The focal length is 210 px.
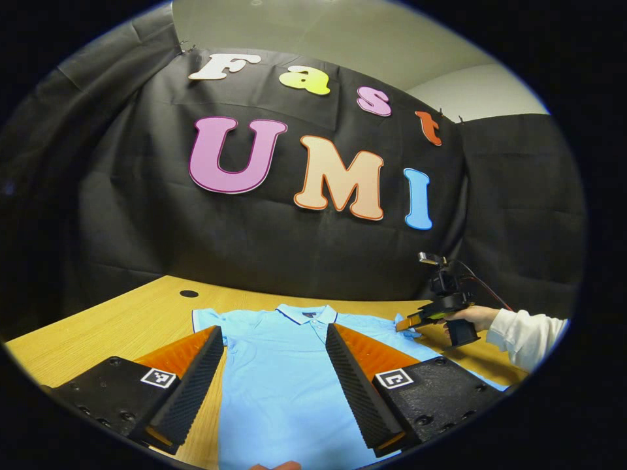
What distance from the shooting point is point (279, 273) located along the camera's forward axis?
2.157 ft

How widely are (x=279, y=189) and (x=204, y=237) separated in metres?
0.30

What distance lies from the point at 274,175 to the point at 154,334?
59.1cm

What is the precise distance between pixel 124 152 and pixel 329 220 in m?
0.80

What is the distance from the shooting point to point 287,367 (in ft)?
0.84

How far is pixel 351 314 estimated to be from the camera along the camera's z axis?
21.68 inches

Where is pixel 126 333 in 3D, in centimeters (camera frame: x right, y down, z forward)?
(-28.2, 17.8, 18.8)

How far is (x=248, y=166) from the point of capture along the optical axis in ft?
2.01

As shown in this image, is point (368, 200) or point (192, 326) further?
point (368, 200)

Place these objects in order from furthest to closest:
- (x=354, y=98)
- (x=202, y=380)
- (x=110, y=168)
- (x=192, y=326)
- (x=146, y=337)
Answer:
(x=354, y=98) > (x=110, y=168) > (x=192, y=326) > (x=146, y=337) > (x=202, y=380)

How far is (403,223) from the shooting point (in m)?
0.75

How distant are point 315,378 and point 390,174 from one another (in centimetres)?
76.5

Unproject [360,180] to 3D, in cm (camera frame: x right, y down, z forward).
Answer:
(16.9, -21.6, 70.4)

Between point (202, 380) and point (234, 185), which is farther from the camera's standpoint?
point (234, 185)

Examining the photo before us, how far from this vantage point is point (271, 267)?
651 mm

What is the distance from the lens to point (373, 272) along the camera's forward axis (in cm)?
72.9

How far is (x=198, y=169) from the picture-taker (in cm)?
57.1

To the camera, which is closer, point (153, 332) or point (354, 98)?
point (153, 332)

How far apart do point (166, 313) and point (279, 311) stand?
0.28 metres

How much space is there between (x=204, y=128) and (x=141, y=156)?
25.4 cm

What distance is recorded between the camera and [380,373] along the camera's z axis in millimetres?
76

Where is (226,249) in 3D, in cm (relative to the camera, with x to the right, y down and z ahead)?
(-27.3, 5.2, 61.4)

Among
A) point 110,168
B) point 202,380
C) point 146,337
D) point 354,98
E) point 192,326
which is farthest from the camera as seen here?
point 354,98
